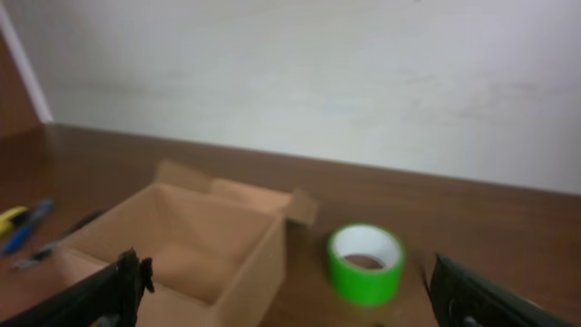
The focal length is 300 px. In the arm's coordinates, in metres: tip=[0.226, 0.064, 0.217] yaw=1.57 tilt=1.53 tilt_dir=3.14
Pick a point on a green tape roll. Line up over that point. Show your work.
Green tape roll: at (368, 286)
Going straight down, the gripper lands: below the picture
Offset right in the picture: about 0.087 m
Offset up in the picture: about 0.161 m
Picture right, in the arm's axes = (cos(yaw), sin(yaw)) = (cos(1.57), sin(1.57)) = (0.001, 1.000)
Picture up, in the arm's axes = (-sin(yaw), cos(yaw)) = (-1.000, 0.001)
Move = offset right * picture right + offset up * picture up = 0.087 * (0.001, 1.000) + 0.161 * (-1.000, 0.001) = (-0.161, 0.087) m
Target = tip + move = (0.226, 0.064) + (-0.161, 0.087) = (0.065, 0.151) m
Distance to move = sqrt((-0.161)^2 + 0.087^2) = 0.183 m
Lined up before moving (within 0.02 m)? 0.183 >= 0.02, so no
